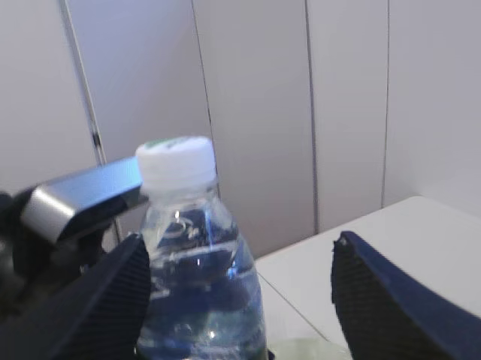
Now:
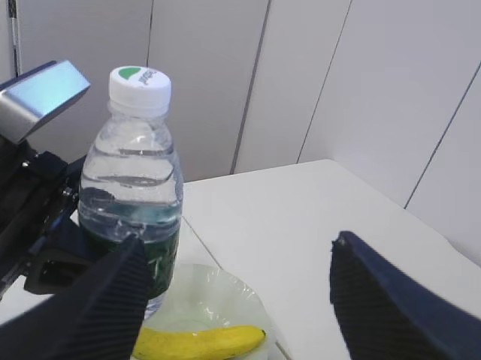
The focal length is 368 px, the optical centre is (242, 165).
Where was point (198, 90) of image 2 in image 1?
[264, 159]
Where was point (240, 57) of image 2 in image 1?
[297, 118]
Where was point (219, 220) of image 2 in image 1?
[313, 285]
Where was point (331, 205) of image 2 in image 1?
[431, 245]
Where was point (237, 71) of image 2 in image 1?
[296, 132]
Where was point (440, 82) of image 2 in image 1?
out of view
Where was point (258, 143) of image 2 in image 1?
[336, 195]
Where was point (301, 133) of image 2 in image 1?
[377, 175]
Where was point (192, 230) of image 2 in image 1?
[288, 302]
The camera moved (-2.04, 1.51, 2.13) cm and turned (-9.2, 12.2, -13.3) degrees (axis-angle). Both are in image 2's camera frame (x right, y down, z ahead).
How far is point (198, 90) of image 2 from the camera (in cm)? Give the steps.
Same point in image 1: (264, 159)
Lens distortion: small
Without the rotation = (264, 159) rotated by (9.2, -12.2, 13.3) degrees = (193, 95)
Disparity in x = 193 − 198 = -5 px, too small to triangulate
Estimated depth ≈ 139.5 cm
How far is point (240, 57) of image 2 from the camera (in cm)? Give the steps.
Same point in image 1: (297, 118)
Lens distortion: small
Without the rotation = (297, 118) rotated by (9.2, -12.2, 13.3) degrees = (236, 63)
Disparity in y = 63 − 57 = 6 px, too small to triangulate
Estimated depth ≈ 141.1 cm
